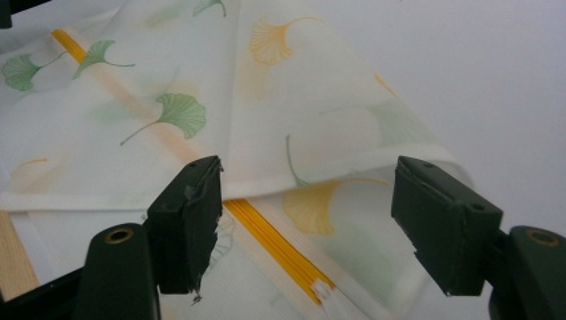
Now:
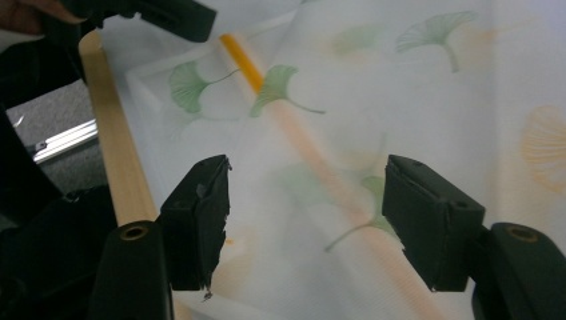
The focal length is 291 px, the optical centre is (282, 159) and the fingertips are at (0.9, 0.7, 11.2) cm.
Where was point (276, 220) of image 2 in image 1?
[86, 137]
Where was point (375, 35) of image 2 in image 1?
[180, 9]
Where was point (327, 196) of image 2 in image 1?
[130, 114]
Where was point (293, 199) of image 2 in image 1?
[103, 121]
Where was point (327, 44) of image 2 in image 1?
[142, 22]
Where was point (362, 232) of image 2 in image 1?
[152, 127]
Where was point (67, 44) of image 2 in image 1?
out of view
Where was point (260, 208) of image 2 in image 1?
[75, 133]
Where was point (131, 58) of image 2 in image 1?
out of view
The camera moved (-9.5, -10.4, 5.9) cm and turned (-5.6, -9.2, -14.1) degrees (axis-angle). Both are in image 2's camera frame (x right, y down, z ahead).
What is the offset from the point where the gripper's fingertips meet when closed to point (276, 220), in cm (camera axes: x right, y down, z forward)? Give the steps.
Same point in image 1: (86, 137)
Lens distortion: small
Without the rotation = (86, 137) rotated by (5.6, 9.2, 14.1) degrees = (158, 73)
Shift in y = 73 - 220 = -147 px
Pixels from centre = 73 - 159 = -86 px
Depth = (focal length * move down - pixels from centre * move ahead) / shift = (291 * (-10.4) - (-86) * 5.9) / (-147) = (-3026.4 - (-507.4)) / (-147) = -2519 / (-147) = 17.1 cm
Right of the camera = (x - centre x) * depth / focal length = (276 - 282) * 17.1 / 291 = -0.4 cm
Down from the camera = (y - centre y) * depth / focal length = (220 - 159) * 17.1 / 291 = 3.6 cm
From the fingertips = (right, down, depth) - fingertips = (-0.4, 3.6, 17.1) - (0.9, 0.7, 11.2) = (-1.3, 2.9, 5.9) cm
Between the fingers? no
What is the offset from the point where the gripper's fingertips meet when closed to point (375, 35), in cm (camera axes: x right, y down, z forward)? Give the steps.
Same point in image 1: (180, 9)
Lens distortion: small
Without the rotation = (180, 9) rotated by (5.6, 9.2, 14.1) degrees = (269, -39)
Shift in x = 269 - 375 = -106 px
Pixels from centre = 269 - 282 = -13 px
Depth = (focal length * move right - pixels from centre * move ahead) / shift = (291 * (-9.5) - (-13) * 5.9) / (-106) = (-2764.5 - (-76.7)) / (-106) = -2687.8 / (-106) = 25.4 cm
Right of the camera ≈ 8.2 cm
Down from the camera ≈ -10.9 cm
From the fingertips = (right, down, depth) - fingertips = (8.2, -10.9, 25.4) - (0.9, 0.7, 11.2) = (7.3, -11.6, 14.2) cm
Between the fingers? no
